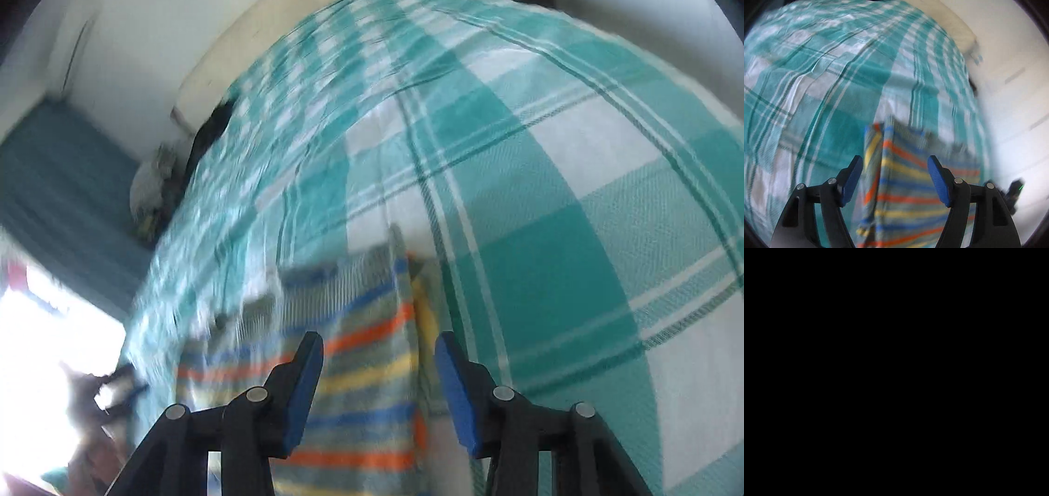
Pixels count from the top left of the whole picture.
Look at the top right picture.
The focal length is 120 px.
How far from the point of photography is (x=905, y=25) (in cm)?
70.0

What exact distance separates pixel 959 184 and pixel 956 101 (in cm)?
49.6

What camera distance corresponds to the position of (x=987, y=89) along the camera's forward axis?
134.6cm

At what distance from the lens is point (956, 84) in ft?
2.119

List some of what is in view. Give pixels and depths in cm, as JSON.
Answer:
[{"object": "striped garment", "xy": [906, 190], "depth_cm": 18.1}]

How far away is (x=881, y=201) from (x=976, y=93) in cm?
204.4

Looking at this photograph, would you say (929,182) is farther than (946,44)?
No

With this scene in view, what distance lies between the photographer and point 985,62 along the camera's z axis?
123.0 centimetres

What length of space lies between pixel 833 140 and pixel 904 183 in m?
0.137

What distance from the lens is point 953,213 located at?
4.3 centimetres

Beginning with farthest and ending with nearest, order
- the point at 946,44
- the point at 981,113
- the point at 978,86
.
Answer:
the point at 978,86, the point at 981,113, the point at 946,44

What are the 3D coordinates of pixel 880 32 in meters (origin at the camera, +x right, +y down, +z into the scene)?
(-0.065, -0.427, 0.409)

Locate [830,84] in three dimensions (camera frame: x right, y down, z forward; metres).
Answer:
(-0.116, -0.077, 0.181)

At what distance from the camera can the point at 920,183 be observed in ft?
0.665

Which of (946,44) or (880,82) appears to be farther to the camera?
(946,44)

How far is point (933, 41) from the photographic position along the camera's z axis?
31.29 inches

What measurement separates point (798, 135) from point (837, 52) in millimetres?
218

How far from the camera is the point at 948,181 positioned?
70 millimetres
